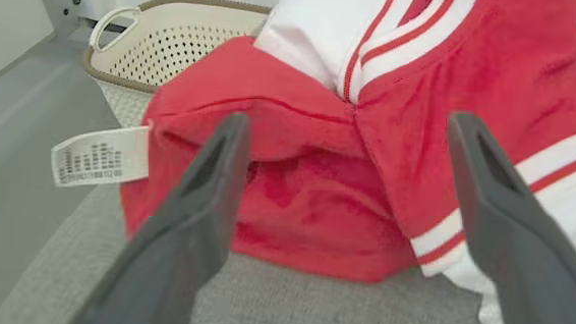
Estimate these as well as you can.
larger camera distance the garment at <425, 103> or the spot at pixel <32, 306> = The spot at pixel <32, 306>.
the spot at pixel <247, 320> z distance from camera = 0.215 meters.
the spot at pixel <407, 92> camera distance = 0.178 meters.
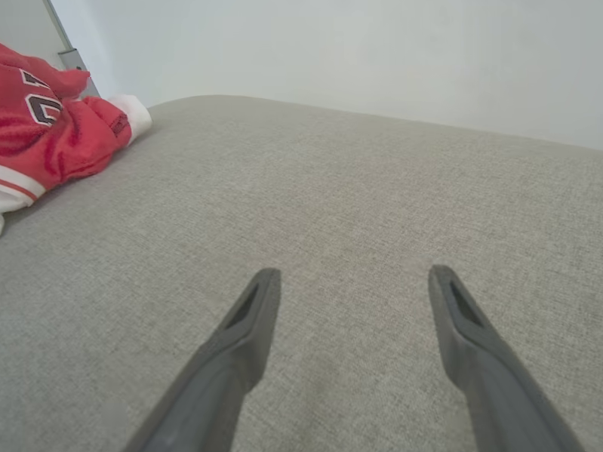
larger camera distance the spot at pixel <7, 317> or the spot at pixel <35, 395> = The spot at pixel <7, 317>.
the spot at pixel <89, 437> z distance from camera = 0.143 meters.
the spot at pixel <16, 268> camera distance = 0.239 meters.
